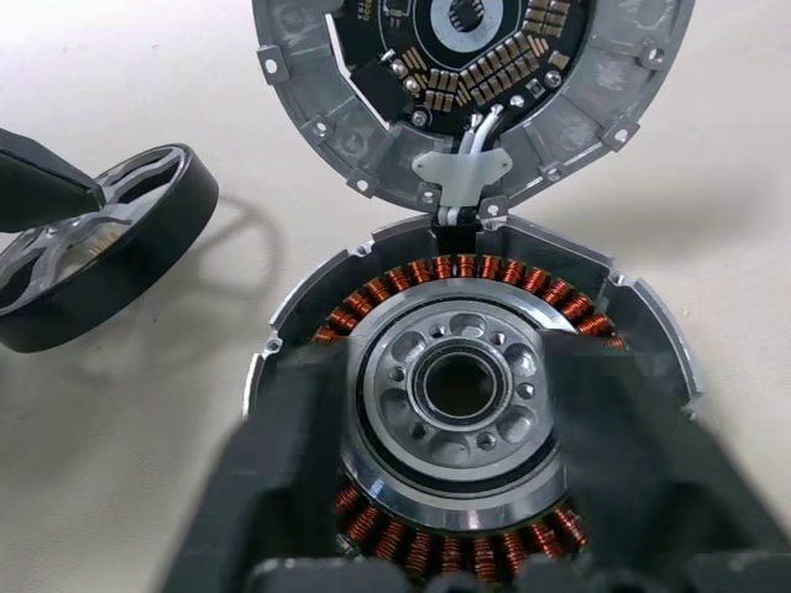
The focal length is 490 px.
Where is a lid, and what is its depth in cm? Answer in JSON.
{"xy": [451, 104], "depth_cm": 11.4}
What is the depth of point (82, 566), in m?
0.123
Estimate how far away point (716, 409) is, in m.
0.119
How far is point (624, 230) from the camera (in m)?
0.156
